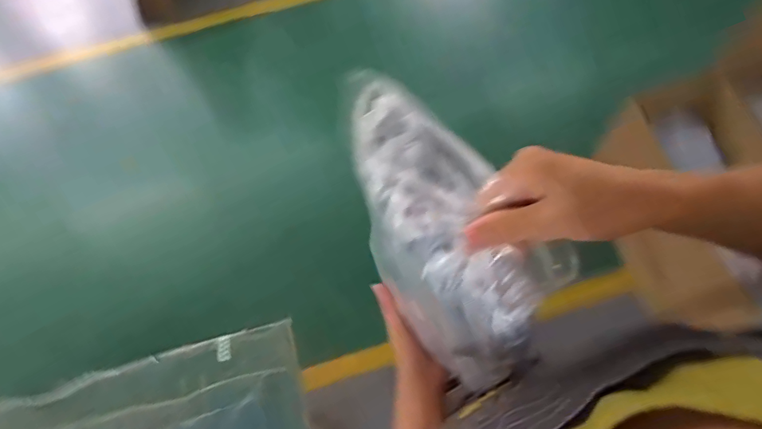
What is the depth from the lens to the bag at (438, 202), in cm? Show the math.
Edges: (351, 72), (567, 284)
Real size across the view ≈ 22.9 cm
Size in the image = √((567 - 351)² + (284 - 72)²) = 303 px
Focal length ≈ 470 px
Depth = focal length × real size / size in the image = 470 × 22.9 / 303 = 35.5 cm
